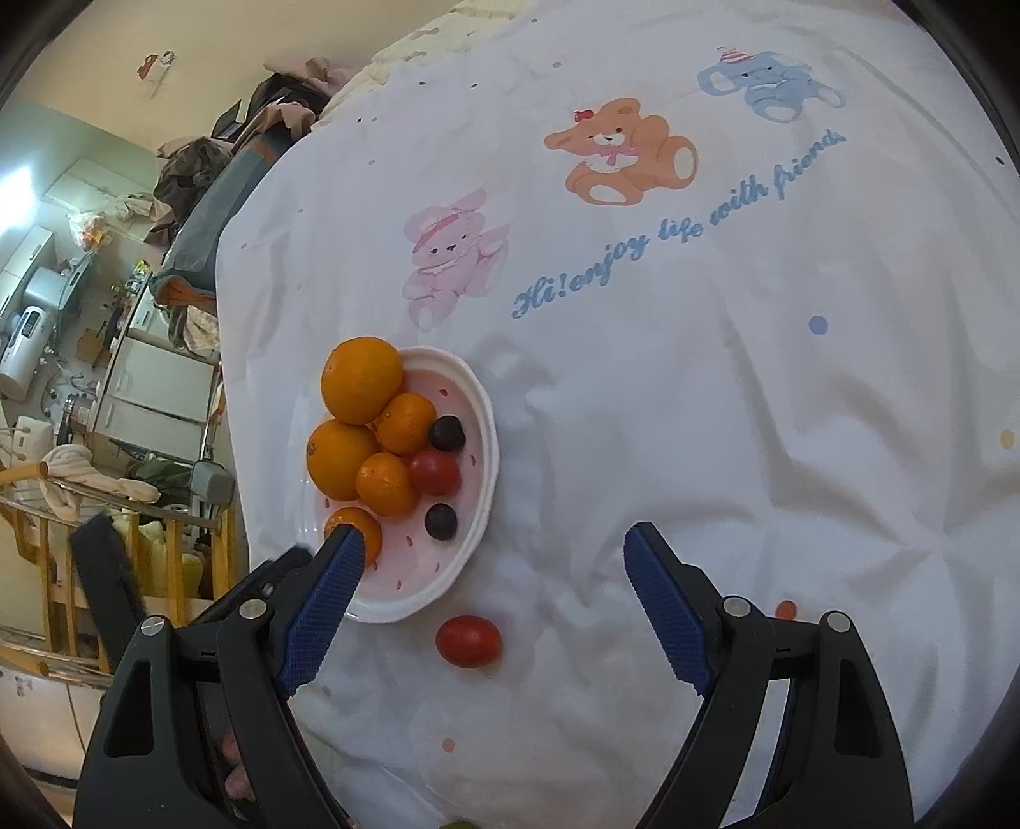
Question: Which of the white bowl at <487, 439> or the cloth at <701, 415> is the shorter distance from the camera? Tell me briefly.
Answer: Should be the cloth.

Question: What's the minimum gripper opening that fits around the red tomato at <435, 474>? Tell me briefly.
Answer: Somewhere near 1.3 in.

